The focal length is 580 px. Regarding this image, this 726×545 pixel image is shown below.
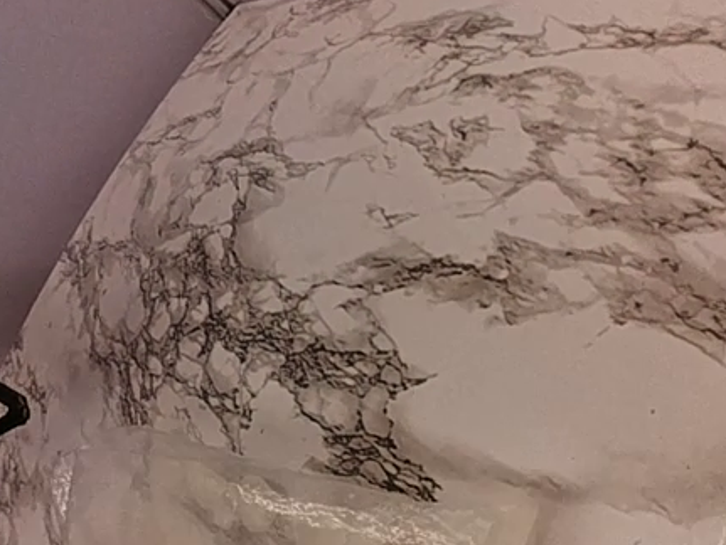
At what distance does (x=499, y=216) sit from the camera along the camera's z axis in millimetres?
264

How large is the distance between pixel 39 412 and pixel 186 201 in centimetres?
23.6

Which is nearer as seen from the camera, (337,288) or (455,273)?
(455,273)

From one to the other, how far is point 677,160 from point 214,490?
0.277 metres

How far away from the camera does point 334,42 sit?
44.5 centimetres

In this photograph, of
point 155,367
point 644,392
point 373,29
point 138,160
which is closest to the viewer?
point 644,392

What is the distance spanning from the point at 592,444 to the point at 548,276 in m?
0.074

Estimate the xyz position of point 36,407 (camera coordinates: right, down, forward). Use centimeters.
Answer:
(-30.3, 12.0, 47.0)

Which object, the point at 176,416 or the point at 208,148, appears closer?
the point at 176,416

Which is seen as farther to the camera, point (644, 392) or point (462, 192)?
point (462, 192)

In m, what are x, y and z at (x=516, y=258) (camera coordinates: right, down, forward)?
(0.067, -0.007, 0.248)

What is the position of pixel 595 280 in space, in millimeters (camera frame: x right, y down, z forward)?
(92, 2, 219)

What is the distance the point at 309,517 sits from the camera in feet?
0.799

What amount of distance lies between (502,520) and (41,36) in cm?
69.5

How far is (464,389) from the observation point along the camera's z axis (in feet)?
0.759

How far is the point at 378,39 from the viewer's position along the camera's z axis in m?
0.409

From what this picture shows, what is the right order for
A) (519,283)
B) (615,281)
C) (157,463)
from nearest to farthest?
1. (615,281)
2. (519,283)
3. (157,463)

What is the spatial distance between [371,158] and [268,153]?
0.107 meters

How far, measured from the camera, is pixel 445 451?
222mm

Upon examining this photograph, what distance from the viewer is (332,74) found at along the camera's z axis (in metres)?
0.420

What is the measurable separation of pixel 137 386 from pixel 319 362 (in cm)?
16.5

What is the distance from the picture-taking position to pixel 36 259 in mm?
645

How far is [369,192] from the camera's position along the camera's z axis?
1.070 feet
